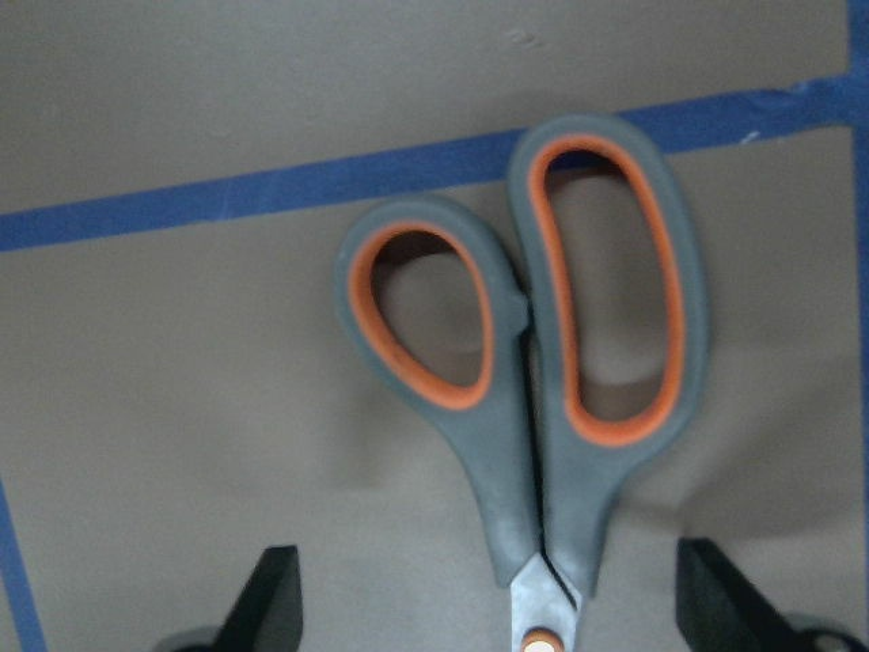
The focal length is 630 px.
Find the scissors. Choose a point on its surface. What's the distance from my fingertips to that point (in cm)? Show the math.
Where the fingertips would meet: pixel (484, 555), depth: about 16.0 cm
Scissors: pixel (547, 544), depth: about 14.7 cm
Ahead = object depth - fingertip depth = 14.7 - 16.0 = -1.3 cm
Right of the fingertips: about 1.4 cm
Down from the fingertips: about -0.8 cm
Distance = sqrt(ahead^2 + right^2 + down^2) = sqrt((-1.3)^2 + 1.4^2 + (-0.8)^2) = 2.1 cm
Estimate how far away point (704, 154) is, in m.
0.128
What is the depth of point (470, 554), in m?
0.158
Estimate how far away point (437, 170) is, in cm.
14.1
